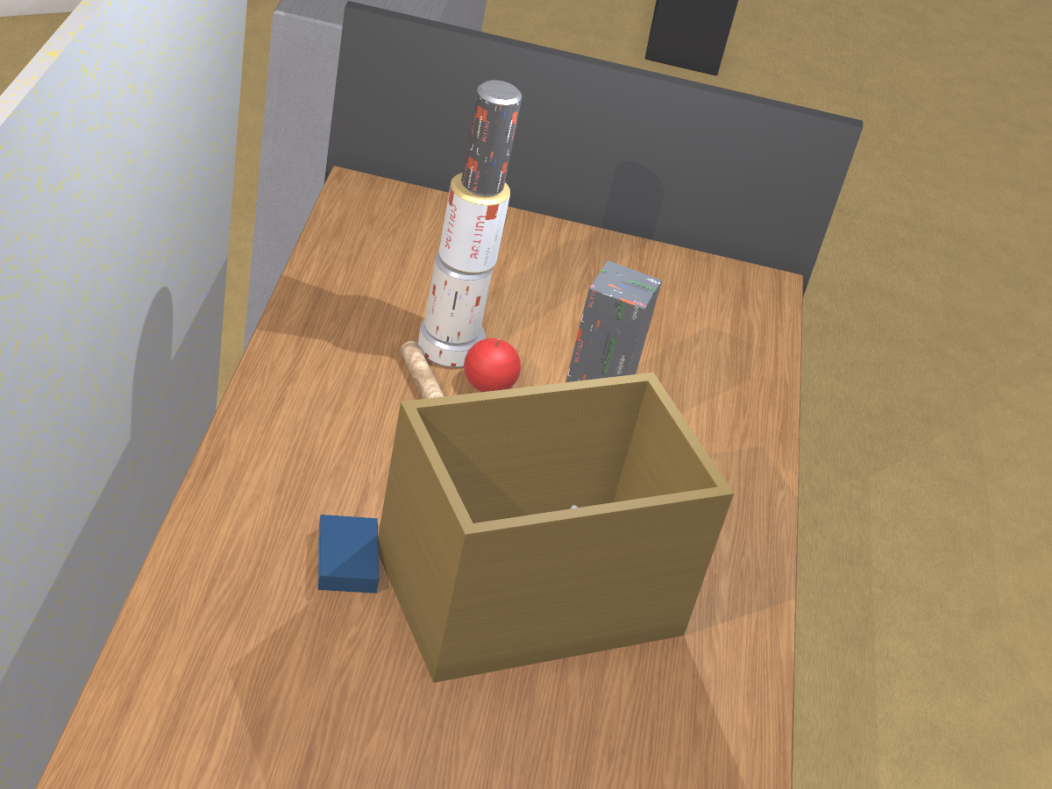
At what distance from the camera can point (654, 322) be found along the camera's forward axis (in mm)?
2287

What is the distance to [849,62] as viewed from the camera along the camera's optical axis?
4.537 metres

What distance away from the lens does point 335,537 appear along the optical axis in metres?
1.819

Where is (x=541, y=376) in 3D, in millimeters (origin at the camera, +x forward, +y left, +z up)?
(2147, -20, 24)

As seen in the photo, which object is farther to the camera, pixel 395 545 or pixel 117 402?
pixel 117 402

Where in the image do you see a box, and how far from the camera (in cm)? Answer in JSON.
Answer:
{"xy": [348, 554], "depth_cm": 180.3}

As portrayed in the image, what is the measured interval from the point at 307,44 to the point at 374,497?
3.182 ft

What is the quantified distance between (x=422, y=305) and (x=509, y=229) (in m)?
0.249

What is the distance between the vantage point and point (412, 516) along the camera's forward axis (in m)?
1.718

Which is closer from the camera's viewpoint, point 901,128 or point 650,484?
point 650,484

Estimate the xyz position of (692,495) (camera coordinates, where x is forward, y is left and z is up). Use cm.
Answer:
(168.0, -17.1, -10.4)

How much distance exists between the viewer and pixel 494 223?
2.003 m

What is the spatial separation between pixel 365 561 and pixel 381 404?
11.82 inches

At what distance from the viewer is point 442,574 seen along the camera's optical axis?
1652 mm

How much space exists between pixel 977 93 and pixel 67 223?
3.352 metres

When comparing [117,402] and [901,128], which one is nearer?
[117,402]

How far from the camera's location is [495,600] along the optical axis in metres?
1.663

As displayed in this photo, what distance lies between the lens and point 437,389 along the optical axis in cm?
204.7
